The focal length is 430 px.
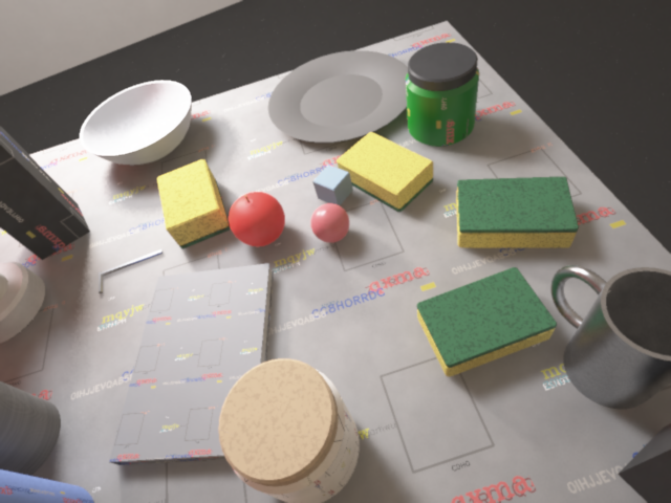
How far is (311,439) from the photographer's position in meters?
0.269

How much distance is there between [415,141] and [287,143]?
0.177m

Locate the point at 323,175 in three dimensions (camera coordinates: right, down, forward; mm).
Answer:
(-14, -89, 502)

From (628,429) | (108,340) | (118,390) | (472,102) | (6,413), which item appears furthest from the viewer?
(472,102)

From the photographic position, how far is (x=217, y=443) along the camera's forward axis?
0.359 metres

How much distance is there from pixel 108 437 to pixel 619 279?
445mm

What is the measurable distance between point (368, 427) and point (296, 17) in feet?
8.556

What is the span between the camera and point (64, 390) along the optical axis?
0.433 metres

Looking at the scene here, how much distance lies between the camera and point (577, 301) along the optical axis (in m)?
0.391

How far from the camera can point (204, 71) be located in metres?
2.299

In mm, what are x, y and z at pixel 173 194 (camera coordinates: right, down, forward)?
(-196, -69, 518)

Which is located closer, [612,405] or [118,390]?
[612,405]

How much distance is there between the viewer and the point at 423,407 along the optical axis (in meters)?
0.362

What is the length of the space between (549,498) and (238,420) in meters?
0.231

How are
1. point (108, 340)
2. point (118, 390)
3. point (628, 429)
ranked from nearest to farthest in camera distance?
point (628, 429) < point (118, 390) < point (108, 340)

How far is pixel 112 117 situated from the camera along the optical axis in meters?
0.656

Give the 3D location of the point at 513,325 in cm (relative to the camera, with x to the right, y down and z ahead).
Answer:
(14.9, 6.2, 35.9)

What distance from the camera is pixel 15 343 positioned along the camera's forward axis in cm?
48.0

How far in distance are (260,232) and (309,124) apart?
0.723 ft

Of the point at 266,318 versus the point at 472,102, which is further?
the point at 472,102

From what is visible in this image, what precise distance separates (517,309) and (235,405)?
0.797ft

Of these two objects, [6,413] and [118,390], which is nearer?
[6,413]

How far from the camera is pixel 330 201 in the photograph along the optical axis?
0.510 metres
